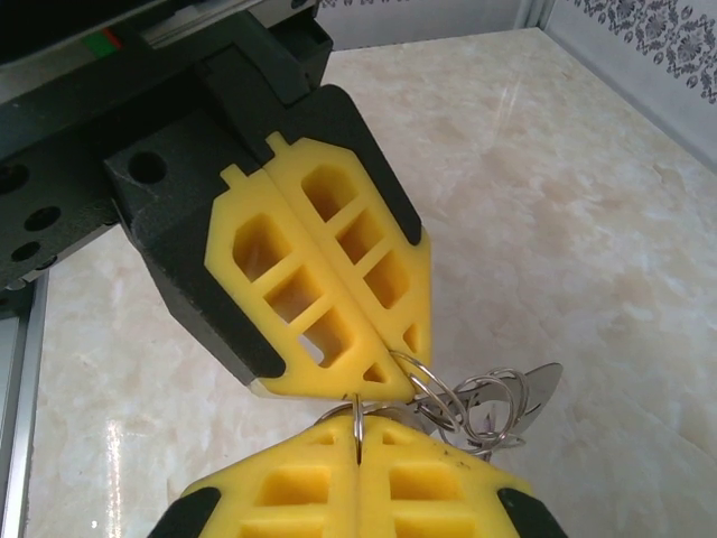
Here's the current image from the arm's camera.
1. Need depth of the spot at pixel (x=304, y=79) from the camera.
I'd estimate 8.7 cm.
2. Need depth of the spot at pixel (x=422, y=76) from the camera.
I'd estimate 60.4 cm.
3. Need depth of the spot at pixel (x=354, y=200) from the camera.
I'd estimate 9.2 cm.
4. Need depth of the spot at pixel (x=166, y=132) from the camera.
I'd estimate 7.9 cm.
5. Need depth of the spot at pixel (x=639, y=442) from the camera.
I'd estimate 31.6 cm.
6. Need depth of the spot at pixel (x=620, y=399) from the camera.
I'd estimate 33.5 cm.
